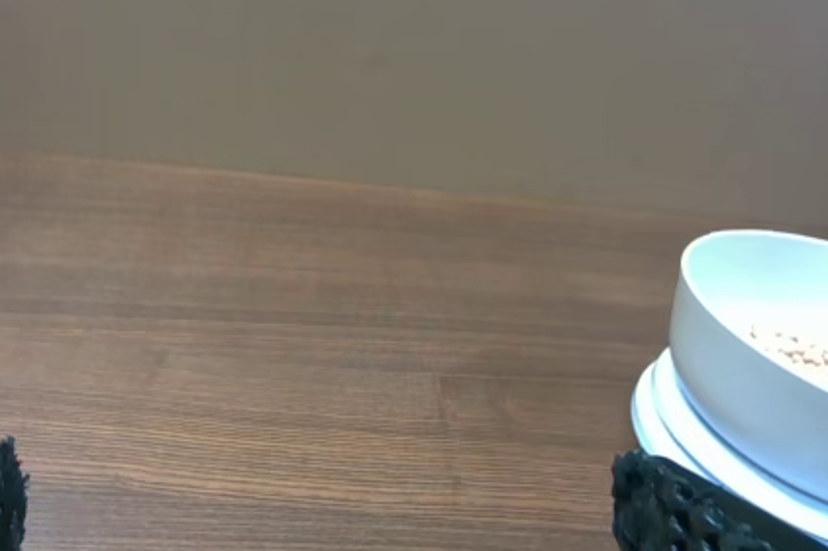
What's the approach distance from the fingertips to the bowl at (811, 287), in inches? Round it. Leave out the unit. 10
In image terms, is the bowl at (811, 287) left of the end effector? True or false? false
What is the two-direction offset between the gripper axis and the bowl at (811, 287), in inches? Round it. right 11, down 4
